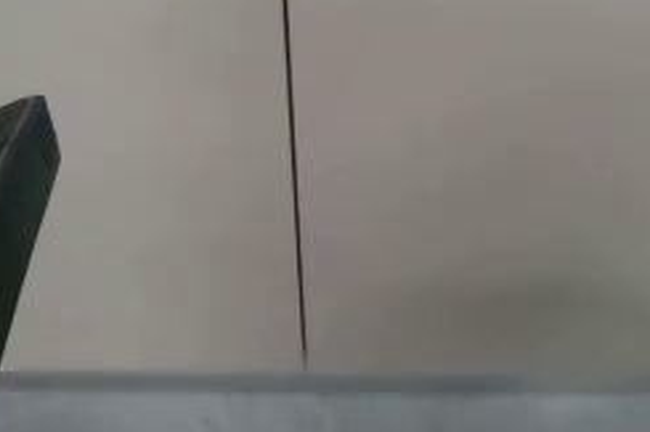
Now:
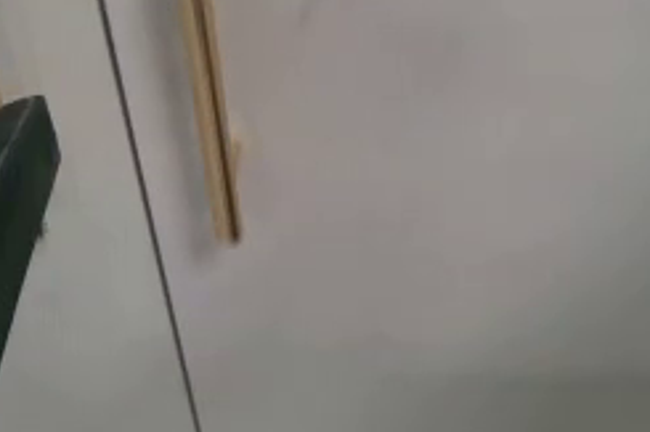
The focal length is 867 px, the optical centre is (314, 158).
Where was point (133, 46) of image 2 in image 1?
out of view
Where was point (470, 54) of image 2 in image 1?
out of view
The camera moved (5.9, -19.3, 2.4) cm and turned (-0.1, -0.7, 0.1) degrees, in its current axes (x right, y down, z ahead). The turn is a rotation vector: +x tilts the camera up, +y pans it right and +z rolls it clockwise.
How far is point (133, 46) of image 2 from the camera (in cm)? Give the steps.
Match in image 1: out of view, so can't triangulate
Depth by eye ≈ 30.4 cm
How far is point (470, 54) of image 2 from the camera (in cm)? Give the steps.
Match in image 1: out of view, so can't triangulate
Depth by eye ≈ 30.6 cm
